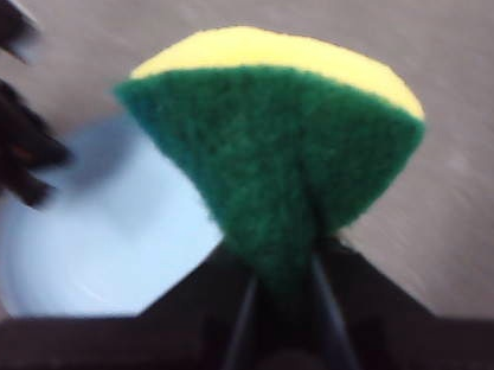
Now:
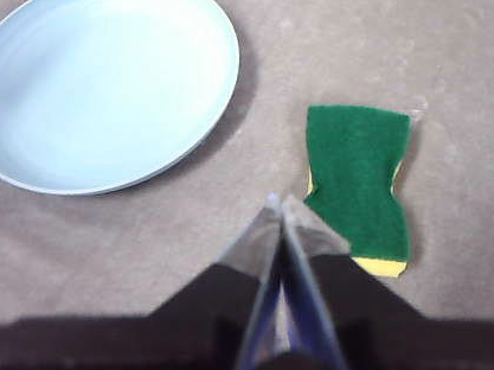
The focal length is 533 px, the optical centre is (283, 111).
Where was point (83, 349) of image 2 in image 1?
on the gripper
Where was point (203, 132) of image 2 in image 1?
hidden
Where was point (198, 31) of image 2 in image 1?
hidden
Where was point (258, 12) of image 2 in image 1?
hidden
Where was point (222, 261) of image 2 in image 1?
on the gripper
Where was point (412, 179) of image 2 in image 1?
hidden
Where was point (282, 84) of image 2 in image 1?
hidden
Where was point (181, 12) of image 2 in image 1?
hidden
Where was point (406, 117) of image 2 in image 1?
hidden
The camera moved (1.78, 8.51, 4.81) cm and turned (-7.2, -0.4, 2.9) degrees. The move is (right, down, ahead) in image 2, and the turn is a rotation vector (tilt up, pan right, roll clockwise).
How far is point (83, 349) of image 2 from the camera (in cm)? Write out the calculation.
Match in image 1: it moves with the camera, so can't triangulate
Depth ≈ 5.4 cm
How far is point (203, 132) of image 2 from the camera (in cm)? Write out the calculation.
Match in image 1: hidden, so can't triangulate
Depth ≈ 35.7 cm
